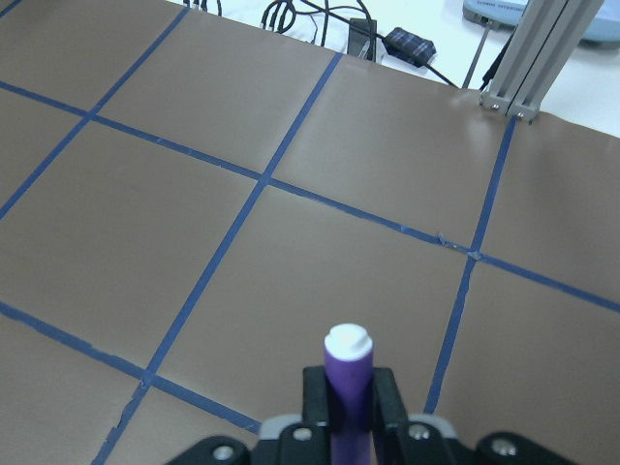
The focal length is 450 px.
How far does the spot at pixel (351,80) lie from the point of view of this shot? Measure in m. Tell me briefly. -> It's 0.600 m away.
What's the depth of the spot at pixel (321,206) in this frame? Measure in m. Tell me briefly. -> Somewhere near 0.500 m.
Depth estimate for the spot at pixel (284,388), please. Measure in m. Tell me briefly. -> Around 0.402 m.
How far off is the spot at pixel (506,373) from whoever took this picture? Measure in m. Tell me briefly. -> Roughly 0.414 m.
Tell me how far into the scene the spot at pixel (189,82) sits, measured from the camera. Measure in m. Tell me briefly. -> That's 0.590 m.
Is the spot at pixel (281,151) less than 1 m from the camera? -> yep
distance from camera to the spot at pixel (352,188)? Measure in m. Tell me briefly. -> About 0.514 m from the camera.
